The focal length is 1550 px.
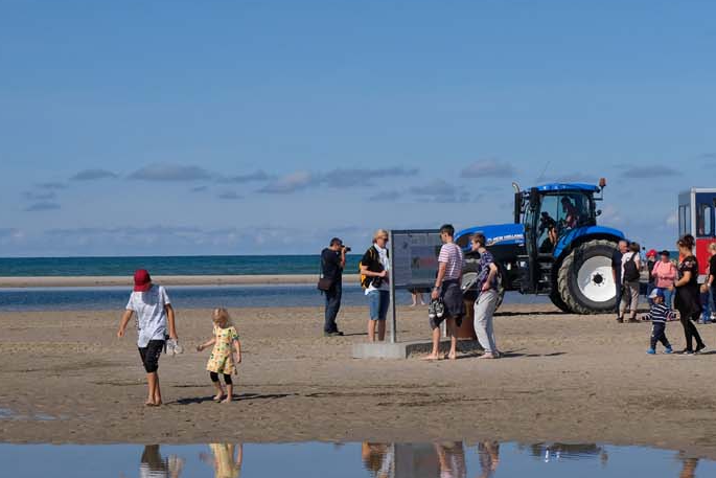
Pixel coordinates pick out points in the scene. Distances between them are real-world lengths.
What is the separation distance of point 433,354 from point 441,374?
2.67m

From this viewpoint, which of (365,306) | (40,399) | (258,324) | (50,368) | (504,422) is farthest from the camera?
(365,306)

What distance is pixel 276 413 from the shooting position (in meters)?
16.5

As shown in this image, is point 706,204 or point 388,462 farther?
point 706,204

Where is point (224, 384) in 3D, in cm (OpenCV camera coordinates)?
(-168, 183, 1968)

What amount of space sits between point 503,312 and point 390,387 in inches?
787

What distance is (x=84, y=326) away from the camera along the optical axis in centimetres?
3647

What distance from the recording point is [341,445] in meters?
14.0

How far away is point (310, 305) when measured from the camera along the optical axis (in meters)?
51.1

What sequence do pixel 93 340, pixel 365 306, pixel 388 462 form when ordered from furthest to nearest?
pixel 365 306 → pixel 93 340 → pixel 388 462

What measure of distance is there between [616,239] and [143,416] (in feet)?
67.5

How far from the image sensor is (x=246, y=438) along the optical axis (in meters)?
14.6

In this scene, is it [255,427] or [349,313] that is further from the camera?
[349,313]

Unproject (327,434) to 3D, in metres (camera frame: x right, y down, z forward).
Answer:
(-0.29, 1.85, 14.74)

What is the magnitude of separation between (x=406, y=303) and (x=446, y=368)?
88.6 feet

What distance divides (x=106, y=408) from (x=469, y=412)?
4.13 metres

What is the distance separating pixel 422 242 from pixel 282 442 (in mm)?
10203

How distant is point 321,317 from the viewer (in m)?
40.1

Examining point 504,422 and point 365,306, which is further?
point 365,306

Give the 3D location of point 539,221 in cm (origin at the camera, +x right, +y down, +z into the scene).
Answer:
(416, -41, 3550)

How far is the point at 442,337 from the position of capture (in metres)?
28.6

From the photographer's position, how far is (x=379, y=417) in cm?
1587

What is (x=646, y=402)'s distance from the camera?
55.0ft
